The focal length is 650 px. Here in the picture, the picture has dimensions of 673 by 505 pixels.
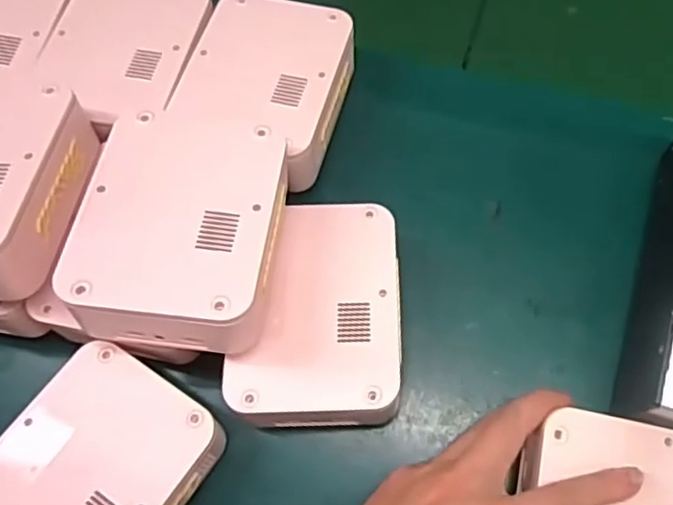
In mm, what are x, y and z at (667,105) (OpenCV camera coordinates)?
(239, -106, 453)

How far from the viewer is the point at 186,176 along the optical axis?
357 millimetres

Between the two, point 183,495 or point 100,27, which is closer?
point 183,495

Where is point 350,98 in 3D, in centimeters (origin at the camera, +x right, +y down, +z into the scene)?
(1.1, -11.2, 47.1)

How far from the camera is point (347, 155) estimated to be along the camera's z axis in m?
0.452

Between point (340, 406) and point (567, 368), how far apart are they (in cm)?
15.3

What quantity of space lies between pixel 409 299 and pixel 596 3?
28.2 cm

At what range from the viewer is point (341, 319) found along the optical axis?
1.216ft

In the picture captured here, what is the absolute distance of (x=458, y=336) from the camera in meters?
0.417

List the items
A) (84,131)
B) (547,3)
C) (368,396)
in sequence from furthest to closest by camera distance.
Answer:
(547,3) → (84,131) → (368,396)

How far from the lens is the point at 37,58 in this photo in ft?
1.471

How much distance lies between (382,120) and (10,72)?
24.8 centimetres

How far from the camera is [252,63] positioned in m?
0.431

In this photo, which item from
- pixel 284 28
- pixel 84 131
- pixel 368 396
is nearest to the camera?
pixel 368 396

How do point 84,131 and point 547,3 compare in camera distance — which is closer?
point 84,131

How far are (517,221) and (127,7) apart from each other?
0.309 m

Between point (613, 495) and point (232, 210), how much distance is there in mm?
241

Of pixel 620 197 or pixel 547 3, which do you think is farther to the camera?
pixel 547 3

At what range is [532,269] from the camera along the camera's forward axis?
425 millimetres

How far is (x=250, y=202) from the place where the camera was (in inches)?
13.67

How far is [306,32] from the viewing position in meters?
0.440

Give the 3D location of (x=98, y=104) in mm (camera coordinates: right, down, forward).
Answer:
(-151, -94, 422)

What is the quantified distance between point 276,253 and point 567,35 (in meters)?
0.291
